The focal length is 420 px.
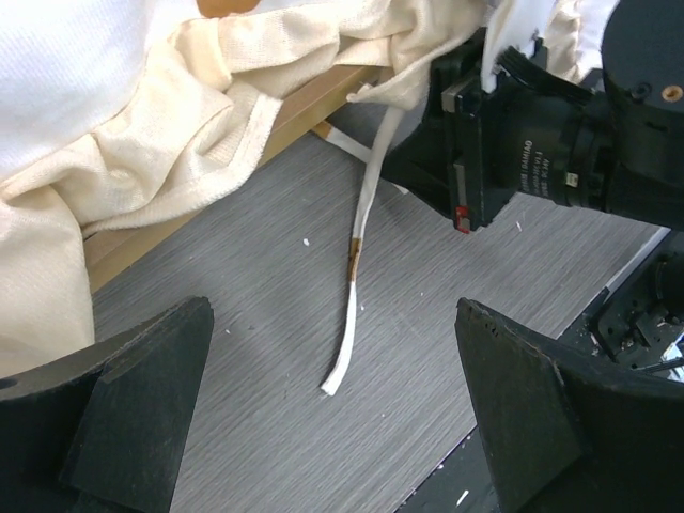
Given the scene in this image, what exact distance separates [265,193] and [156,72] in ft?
0.434

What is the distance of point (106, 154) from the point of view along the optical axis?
5.98 inches

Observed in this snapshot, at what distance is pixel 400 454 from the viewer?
29.9 cm

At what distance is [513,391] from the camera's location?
0.102m

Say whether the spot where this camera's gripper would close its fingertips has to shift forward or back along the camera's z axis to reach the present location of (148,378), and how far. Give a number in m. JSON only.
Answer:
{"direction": "back", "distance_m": 0.049}

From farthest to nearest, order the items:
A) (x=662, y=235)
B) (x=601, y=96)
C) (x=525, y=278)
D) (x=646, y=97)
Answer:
(x=662, y=235)
(x=525, y=278)
(x=601, y=96)
(x=646, y=97)

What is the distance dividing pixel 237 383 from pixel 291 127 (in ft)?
0.537

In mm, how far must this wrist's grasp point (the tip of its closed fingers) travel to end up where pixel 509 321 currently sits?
59

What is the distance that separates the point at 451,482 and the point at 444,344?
101 mm

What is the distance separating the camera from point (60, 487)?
70mm

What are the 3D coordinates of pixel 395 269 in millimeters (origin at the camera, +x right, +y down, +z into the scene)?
(40, 8, 316)

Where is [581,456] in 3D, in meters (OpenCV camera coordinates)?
(0.043, 0.035, 0.074)

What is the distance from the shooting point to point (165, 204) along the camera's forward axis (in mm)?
166

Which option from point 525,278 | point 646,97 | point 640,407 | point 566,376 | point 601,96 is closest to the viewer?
point 640,407

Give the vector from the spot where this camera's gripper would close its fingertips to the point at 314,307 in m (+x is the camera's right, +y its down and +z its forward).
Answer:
(-0.016, 0.016, 0.144)

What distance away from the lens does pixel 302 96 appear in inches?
8.01

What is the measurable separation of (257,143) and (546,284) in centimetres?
28.4

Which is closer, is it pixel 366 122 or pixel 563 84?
pixel 563 84

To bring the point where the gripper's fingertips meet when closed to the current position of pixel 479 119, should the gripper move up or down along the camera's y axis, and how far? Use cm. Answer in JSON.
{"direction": "up", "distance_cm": 8.3}

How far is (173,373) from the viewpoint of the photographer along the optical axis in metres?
0.115

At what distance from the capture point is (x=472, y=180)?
0.722 feet

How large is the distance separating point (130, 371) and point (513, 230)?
328 mm

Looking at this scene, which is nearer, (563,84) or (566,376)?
(566,376)

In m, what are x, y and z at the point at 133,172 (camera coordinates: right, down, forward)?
(-0.080, -0.033, 0.158)

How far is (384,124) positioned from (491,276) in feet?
0.494

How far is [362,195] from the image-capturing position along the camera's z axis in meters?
0.315
